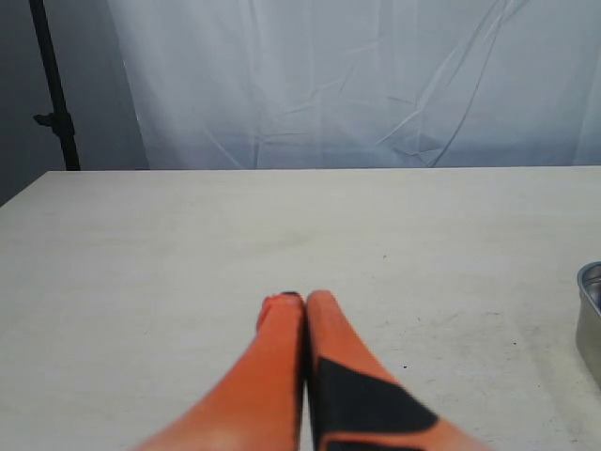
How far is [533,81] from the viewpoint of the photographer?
2.213 feet

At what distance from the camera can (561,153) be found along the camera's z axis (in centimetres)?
72.6

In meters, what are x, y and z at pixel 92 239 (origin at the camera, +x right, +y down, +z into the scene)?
(-0.240, 0.040, 0.542)

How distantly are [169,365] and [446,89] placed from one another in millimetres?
540

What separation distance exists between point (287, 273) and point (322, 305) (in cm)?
36.5

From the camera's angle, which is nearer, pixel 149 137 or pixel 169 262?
pixel 169 262

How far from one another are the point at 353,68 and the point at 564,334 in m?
0.445

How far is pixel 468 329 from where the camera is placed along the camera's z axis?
15.43 inches

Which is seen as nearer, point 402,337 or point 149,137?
point 402,337

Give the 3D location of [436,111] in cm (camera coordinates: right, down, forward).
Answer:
(20.8, -14.1, 70.2)

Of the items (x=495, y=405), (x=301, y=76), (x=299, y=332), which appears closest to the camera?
(x=299, y=332)

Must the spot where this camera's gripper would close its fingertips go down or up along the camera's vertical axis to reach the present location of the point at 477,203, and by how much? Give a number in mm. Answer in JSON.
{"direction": "up", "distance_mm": 33}

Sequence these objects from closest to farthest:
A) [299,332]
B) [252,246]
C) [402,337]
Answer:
1. [299,332]
2. [402,337]
3. [252,246]

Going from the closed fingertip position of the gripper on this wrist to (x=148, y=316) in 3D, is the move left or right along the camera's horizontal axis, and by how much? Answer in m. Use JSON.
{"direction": "left", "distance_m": 0.137}

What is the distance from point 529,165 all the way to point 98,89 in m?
0.684

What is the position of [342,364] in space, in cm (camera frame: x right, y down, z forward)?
(0.8, 2.8, 8.2)

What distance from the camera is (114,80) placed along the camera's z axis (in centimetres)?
71.1

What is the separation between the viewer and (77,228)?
0.565 m

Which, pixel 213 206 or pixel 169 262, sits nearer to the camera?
pixel 169 262

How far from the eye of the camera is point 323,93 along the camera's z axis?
0.696 metres

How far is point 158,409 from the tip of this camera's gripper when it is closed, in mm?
264

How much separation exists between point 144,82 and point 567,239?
608 mm

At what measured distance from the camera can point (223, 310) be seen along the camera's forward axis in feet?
1.388

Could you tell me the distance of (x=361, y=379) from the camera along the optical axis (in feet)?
0.253

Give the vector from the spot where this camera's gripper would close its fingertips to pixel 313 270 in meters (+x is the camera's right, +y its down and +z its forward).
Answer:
(0.013, 0.035, 0.353)

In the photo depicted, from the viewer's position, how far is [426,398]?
13.12 inches

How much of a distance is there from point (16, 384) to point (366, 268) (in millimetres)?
317
